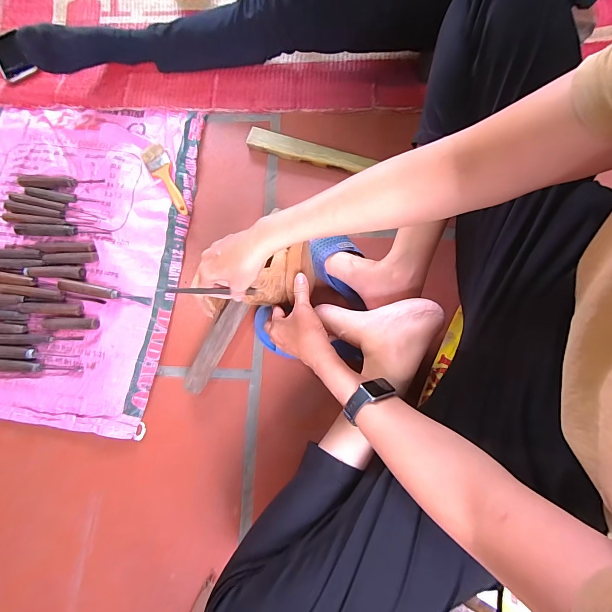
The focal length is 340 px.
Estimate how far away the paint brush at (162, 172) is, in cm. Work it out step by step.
Opposite edges: (149, 145), (184, 215)
Real size across the view ≈ 15.1 cm
Apparent size = √((184 − 149)² + (215 − 145)²) = 78 px
Distance from the camera = focal length × real size / apparent size = 340 × 15.1 / 78 = 65.8 cm
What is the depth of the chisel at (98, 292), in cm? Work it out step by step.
Opposite edges: (57, 283), (151, 303)
Real size across the view ≈ 17.3 cm
Apparent size = √((151 − 57)² + (303 − 283)²) = 96 px
Distance from the camera = focal length × real size / apparent size = 340 × 17.3 / 96 = 61.3 cm
